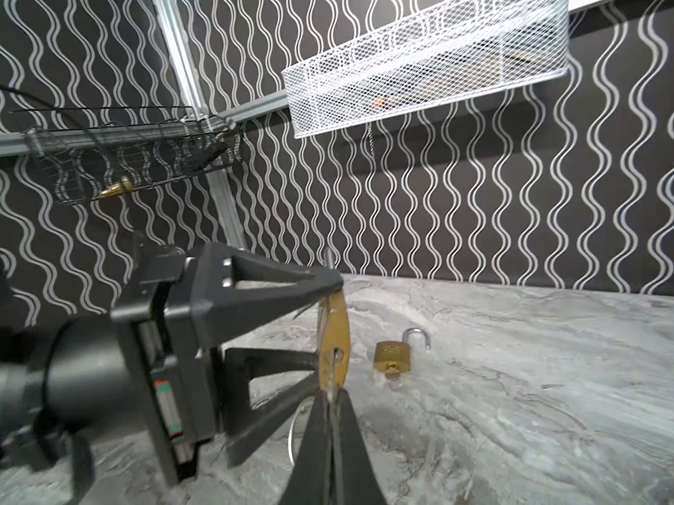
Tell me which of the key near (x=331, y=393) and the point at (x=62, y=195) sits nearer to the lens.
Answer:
the key near (x=331, y=393)
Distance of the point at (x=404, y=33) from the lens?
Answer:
around 414 millimeters
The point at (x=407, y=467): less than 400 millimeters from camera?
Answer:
yes
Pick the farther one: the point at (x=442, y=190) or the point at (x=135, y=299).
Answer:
the point at (x=442, y=190)
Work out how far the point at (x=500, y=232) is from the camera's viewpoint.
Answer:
around 534 millimeters
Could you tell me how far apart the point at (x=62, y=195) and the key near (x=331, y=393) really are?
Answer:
around 692 millimeters
